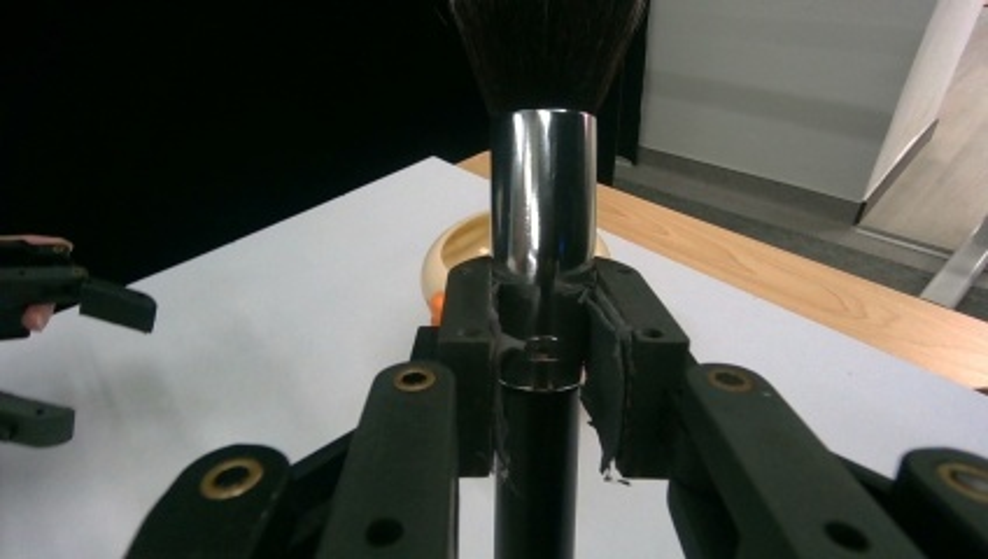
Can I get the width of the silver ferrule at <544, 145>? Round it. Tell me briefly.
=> 2 cm
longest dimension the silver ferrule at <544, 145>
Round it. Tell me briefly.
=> Estimated 3 cm.
